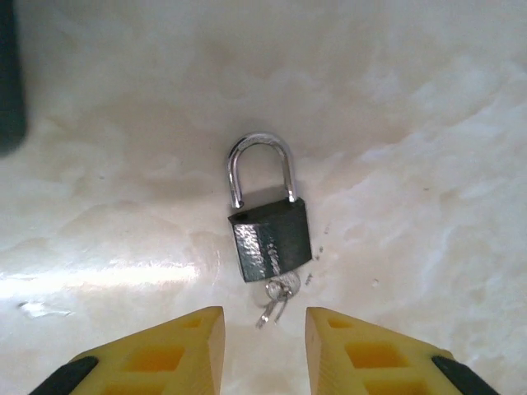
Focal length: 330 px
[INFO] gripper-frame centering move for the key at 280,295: 8 mm to the right, 36 mm down.
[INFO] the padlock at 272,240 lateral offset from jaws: 3 mm to the right.
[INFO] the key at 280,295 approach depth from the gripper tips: 51 mm.
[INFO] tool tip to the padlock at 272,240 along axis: 42 mm.
